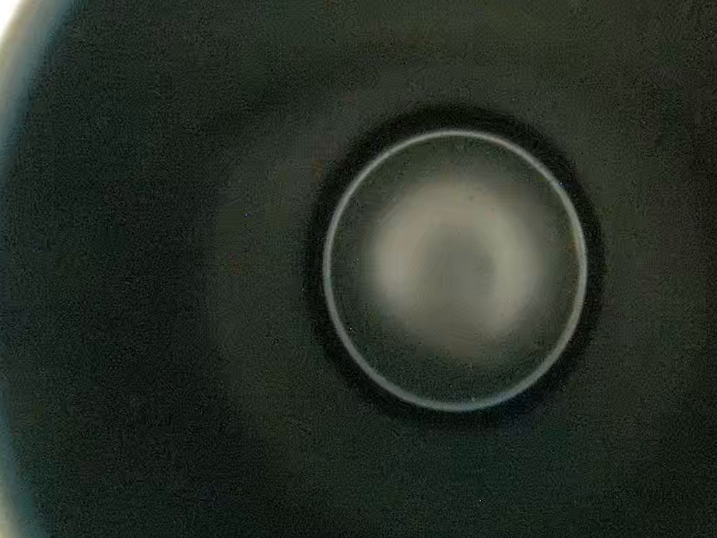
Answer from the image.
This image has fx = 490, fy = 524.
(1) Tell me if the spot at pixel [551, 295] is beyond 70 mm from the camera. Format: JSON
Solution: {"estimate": true}
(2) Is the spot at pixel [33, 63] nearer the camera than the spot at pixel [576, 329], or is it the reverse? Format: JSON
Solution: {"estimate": "spot at pixel [33, 63]"}
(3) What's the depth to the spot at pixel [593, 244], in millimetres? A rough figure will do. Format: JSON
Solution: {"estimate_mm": 121}
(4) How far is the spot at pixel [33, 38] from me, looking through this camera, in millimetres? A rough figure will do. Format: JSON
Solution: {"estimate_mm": 60}
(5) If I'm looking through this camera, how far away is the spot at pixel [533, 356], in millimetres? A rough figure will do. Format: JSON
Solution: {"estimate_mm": 133}
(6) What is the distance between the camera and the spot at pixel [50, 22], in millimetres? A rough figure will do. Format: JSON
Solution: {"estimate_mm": 60}
